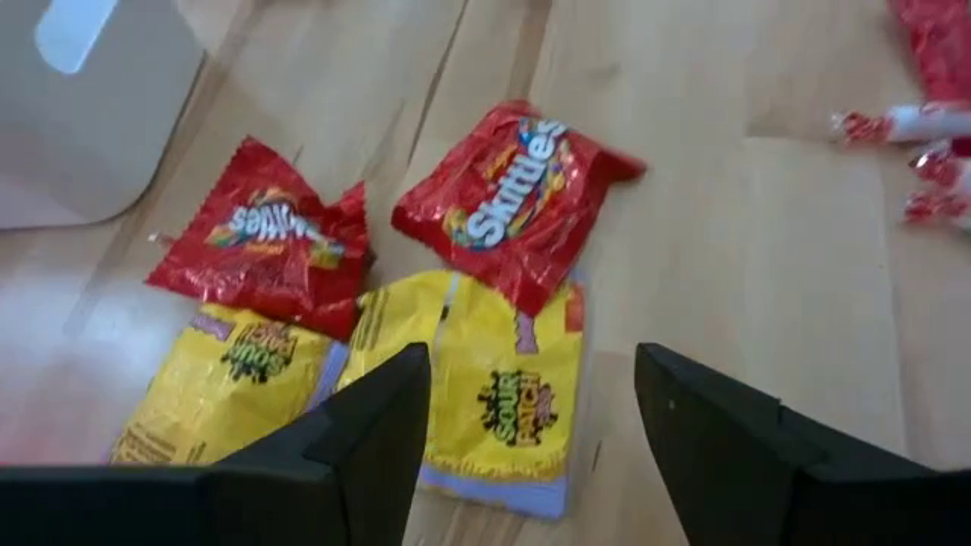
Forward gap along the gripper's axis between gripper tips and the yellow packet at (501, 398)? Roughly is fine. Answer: I'd say 34 millimeters.
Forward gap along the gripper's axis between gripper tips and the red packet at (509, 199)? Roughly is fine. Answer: I'd say 84 millimeters.
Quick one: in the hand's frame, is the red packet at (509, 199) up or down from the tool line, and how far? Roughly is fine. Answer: The gripper should go 20 millimeters up.
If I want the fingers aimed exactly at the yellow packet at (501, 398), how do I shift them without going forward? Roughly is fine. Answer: Roughly 7 millimeters left and 32 millimeters down.
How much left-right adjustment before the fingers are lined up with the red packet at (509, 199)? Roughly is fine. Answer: About 3 millimeters left, I think.
